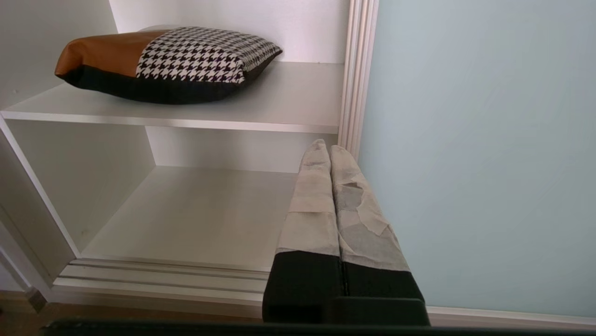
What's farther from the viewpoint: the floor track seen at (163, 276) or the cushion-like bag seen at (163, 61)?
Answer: The floor track
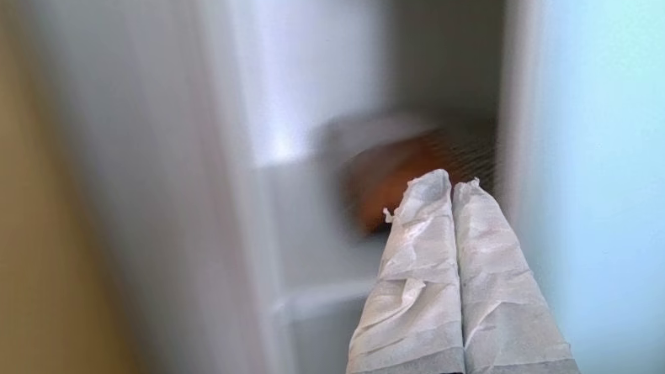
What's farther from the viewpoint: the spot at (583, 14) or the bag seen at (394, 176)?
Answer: The bag seen at (394, 176)
